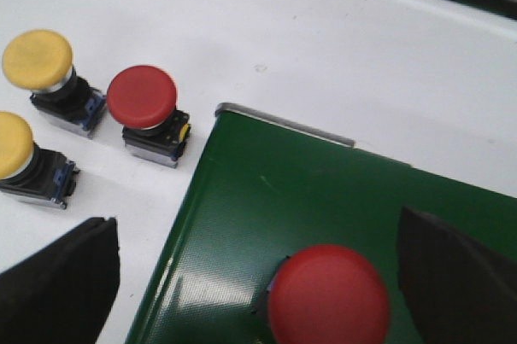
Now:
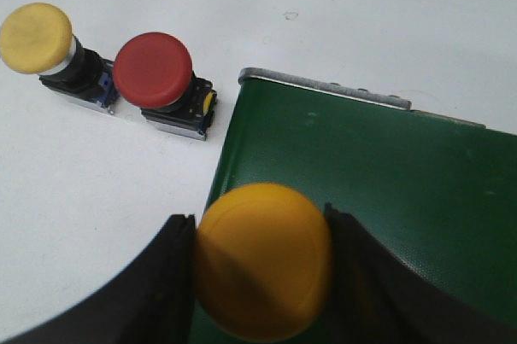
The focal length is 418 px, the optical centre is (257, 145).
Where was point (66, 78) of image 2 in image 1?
[58, 98]
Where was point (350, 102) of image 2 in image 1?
[307, 137]
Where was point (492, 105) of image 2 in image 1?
[422, 158]
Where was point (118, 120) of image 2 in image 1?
[95, 144]
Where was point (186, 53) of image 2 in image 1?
[173, 85]
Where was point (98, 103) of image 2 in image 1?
[81, 126]
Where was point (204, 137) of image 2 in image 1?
[175, 165]
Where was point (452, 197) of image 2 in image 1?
[384, 221]
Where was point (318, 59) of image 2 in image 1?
[281, 107]
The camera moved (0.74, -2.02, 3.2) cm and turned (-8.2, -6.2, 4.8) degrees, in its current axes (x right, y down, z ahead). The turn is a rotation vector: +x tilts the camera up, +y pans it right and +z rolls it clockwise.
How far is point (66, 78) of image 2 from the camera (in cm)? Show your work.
Match in image 1: (58, 98)
Lens distortion: small
Corrected for the turn = (58, 98) rotated by (8.2, 6.2, -4.8) degrees = (102, 54)
Shift in x = 102 - 66 = 36 px
Pixels from centre = 102 - 257 = -155 px
Depth = (focal length * move right - pixels from centre * move ahead) / shift = (418 * 0.74 - (-155) * 3.2) / 36 = (309.32 - (-496)) / 36 = 805.32 / 36 = 22.4 cm
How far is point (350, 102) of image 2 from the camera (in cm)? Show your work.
Match in image 1: (307, 137)
Lens distortion: small
Corrected for the turn = (307, 137) rotated by (8.2, 6.2, -4.8) degrees = (351, 70)
Shift in y = 70 - 102 = -32 px
Pixels from centre = 70 - 145 = -75 px
Depth = (focal length * move down - pixels from centre * move ahead) / shift = (418 * (-2.02) - (-75) * 3.2) / (-32) = (-844.36 - (-240)) / (-32) = -604.36 / (-32) = 18.9 cm
